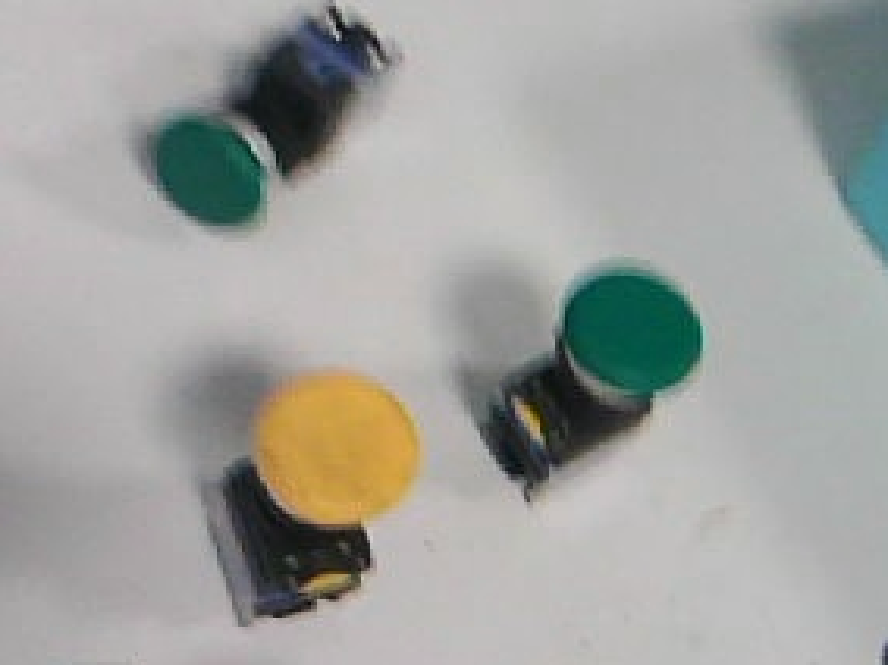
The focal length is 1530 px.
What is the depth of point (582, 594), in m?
0.427
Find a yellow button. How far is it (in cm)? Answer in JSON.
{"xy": [337, 440], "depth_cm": 34.1}
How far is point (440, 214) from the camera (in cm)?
47.7
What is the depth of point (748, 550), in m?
0.451
